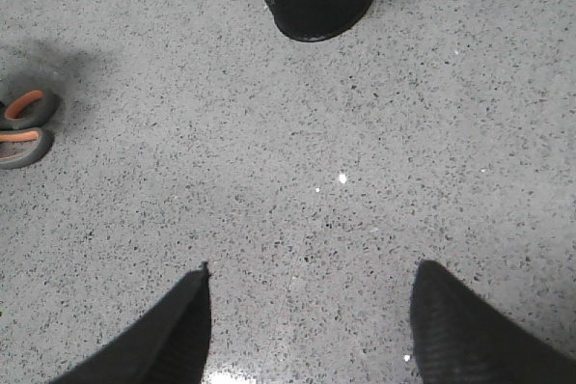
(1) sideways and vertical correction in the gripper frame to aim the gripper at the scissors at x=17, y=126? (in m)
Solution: The sideways and vertical offset from the gripper's axis to the scissors at x=17, y=126 is 0.253 metres to the left and 0.038 metres down.
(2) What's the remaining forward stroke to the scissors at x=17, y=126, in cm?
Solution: That'd be 30.9 centimetres.
